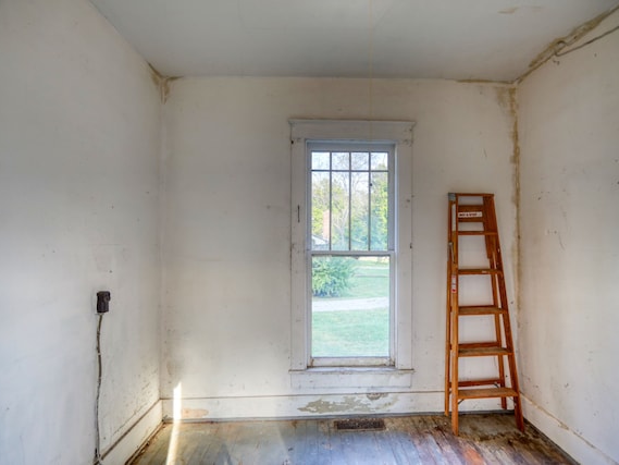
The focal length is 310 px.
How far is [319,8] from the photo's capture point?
1.61 metres

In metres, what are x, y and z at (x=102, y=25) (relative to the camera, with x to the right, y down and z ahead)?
(-1.13, -1.13, 1.73)

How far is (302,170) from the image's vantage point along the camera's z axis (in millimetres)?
2323

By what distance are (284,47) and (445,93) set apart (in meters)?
1.27

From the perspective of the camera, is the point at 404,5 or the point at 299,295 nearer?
the point at 404,5

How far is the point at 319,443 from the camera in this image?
2.01m

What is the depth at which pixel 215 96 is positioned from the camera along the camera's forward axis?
92.7 inches

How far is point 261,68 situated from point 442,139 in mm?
1451

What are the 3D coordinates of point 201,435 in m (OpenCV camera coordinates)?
(-0.74, 1.40, 2.14)

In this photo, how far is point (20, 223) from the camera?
1.26 m

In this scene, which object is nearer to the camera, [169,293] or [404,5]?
[404,5]

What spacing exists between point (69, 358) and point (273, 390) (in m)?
1.32

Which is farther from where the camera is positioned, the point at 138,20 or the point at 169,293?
the point at 169,293

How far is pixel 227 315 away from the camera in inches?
91.8

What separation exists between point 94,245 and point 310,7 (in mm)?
1702

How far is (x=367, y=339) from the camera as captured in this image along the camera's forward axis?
7.81 feet

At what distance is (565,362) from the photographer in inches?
73.1

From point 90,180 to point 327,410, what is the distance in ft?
7.03

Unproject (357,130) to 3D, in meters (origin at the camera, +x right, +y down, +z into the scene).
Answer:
(0.37, -0.77, 2.30)

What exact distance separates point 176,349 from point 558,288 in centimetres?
269

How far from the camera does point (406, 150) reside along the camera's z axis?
7.58 feet
